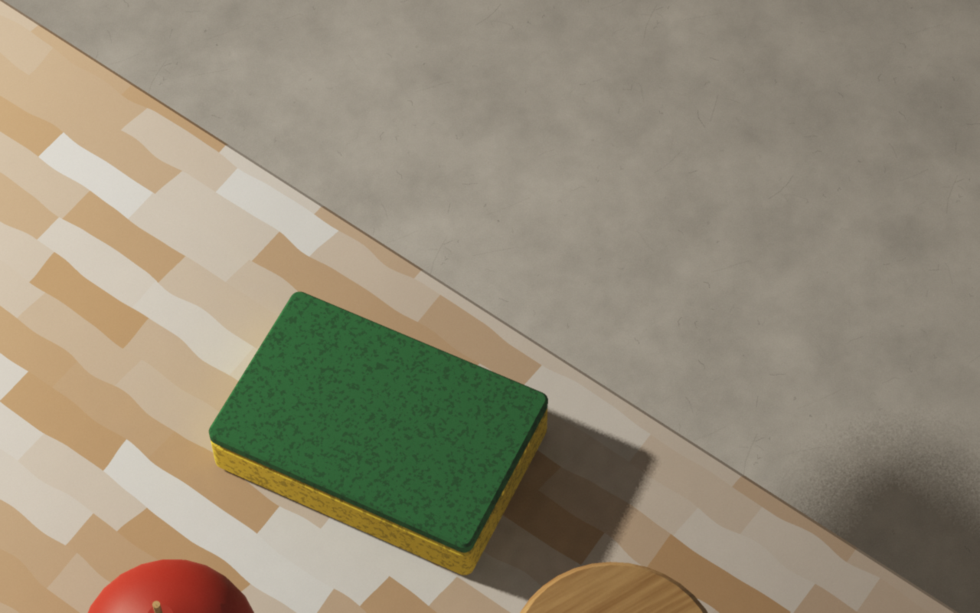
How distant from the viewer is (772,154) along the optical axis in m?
1.796

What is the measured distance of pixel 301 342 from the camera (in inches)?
32.92

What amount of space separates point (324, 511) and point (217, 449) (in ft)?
0.148

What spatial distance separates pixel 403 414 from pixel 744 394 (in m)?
0.890

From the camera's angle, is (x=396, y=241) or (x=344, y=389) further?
(x=396, y=241)

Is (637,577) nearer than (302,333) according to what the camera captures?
Yes

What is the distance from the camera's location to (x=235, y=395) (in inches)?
32.47

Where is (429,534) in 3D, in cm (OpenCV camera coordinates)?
(-2.1, 8.1, 79.7)

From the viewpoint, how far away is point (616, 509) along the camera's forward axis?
0.830 m

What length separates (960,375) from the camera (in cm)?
169.1

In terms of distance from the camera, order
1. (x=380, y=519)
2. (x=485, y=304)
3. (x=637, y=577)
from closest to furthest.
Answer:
(x=637, y=577), (x=380, y=519), (x=485, y=304)

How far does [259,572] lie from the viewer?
81.6cm

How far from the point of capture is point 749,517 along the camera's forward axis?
32.59 inches

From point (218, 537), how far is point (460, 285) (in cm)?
91.7

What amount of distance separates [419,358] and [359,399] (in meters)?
0.028

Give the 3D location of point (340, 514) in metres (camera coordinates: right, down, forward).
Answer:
(-0.055, 0.076, 0.820)

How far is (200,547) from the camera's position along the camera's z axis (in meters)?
0.822
